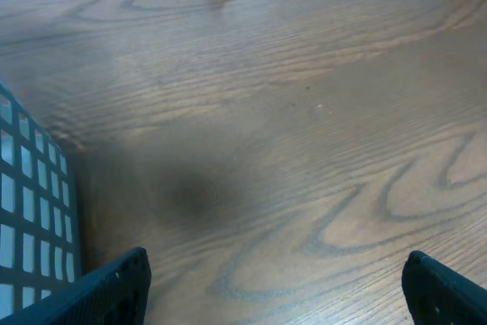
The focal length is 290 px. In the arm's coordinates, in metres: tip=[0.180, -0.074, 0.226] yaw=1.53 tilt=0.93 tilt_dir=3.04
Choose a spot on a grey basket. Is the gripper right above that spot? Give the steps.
Grey basket: pixel (34, 260)
Spot straight below the gripper: (257, 297)
Offset right in the picture ~ -0.157 m
Offset up in the picture ~ 0.017 m
Picture right, in the arm's axes = (cos(yaw), sin(yaw)) = (cos(1.53), sin(1.53)) = (0.041, 0.999)
Picture up, in the arm's axes = (-sin(yaw), cos(yaw)) = (-0.999, 0.041)
Move = offset right * picture right + offset up * picture up = -0.157 * (0.041, 0.999) + 0.017 * (-0.999, 0.041) = (-0.023, -0.156) m
New position = tip + move = (0.180, -0.074) + (-0.023, -0.156) = (0.157, -0.230) m
Distance to move = sqrt((-0.023)**2 + (-0.156)**2) = 0.158 m
Lined up (within 0.02 m)? 0.158 >= 0.02, so no
